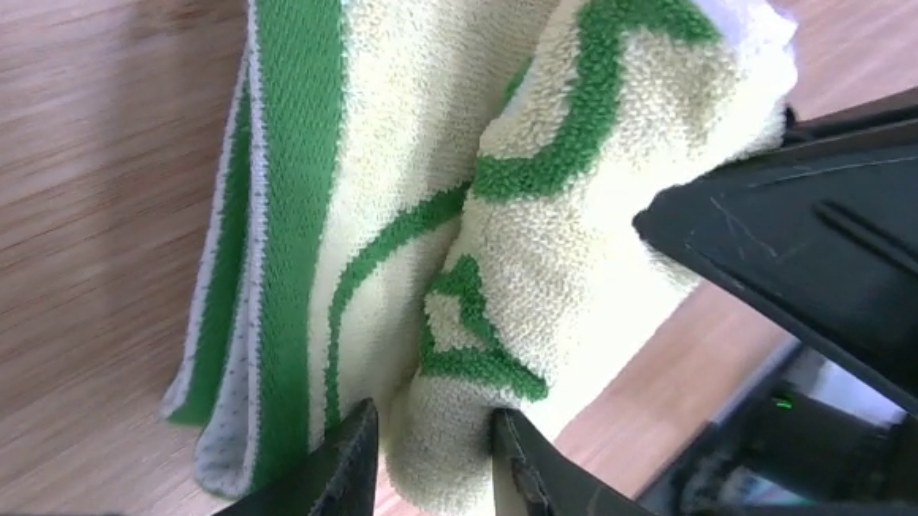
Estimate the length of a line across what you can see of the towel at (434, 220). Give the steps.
Real span ≈ 9.7 cm
Endpoints: (218, 179), (673, 266)
Span in the image = √((673 - 218)² + (266 - 179)²) = 463 px
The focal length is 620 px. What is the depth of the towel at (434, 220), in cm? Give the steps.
Distance = focal length × real span / span in the image = 620 × 9.7 / 463 = 13.0 cm
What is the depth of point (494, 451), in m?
0.138
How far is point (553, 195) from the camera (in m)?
0.122
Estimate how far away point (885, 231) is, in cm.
12.5
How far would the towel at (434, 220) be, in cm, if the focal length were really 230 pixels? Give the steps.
Distance = focal length × real span / span in the image = 230 × 9.7 / 463 = 4.8 cm
